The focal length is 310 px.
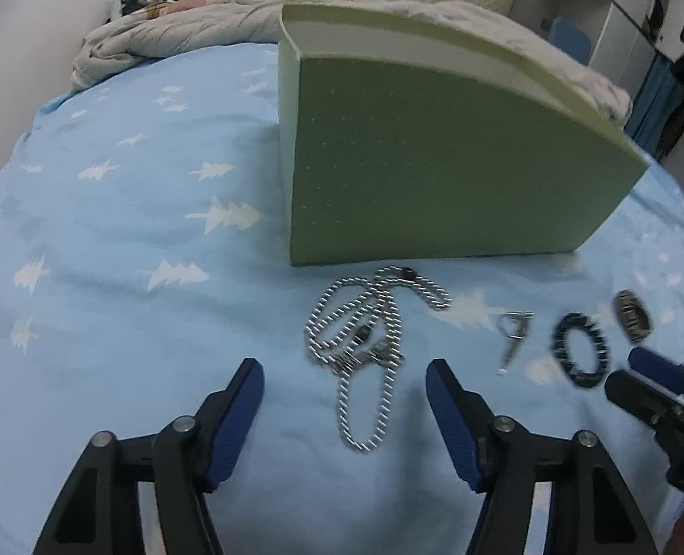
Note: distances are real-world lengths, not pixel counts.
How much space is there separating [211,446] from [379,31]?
0.951ft

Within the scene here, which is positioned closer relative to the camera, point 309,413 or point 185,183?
point 309,413

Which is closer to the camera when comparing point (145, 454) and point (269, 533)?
point (145, 454)

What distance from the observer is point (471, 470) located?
65mm

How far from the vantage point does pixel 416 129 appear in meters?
0.10

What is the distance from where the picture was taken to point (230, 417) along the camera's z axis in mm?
83

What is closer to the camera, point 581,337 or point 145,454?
point 145,454

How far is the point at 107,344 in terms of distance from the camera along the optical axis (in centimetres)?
12.1

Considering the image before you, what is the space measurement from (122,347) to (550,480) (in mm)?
184

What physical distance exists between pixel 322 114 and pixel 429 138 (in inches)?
1.73

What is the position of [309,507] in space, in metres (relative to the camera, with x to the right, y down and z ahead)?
(-0.013, 0.092, 0.097)

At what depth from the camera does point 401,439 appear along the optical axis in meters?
0.12

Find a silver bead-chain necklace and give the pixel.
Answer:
(366, 342)

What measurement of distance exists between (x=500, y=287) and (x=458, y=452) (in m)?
0.12

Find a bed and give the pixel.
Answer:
[103, 258]

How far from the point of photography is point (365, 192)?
126mm

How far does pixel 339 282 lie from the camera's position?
6.21 inches

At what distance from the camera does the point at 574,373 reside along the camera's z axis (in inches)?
5.39

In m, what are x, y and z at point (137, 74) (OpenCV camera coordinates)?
(-0.358, -0.358, 0.355)
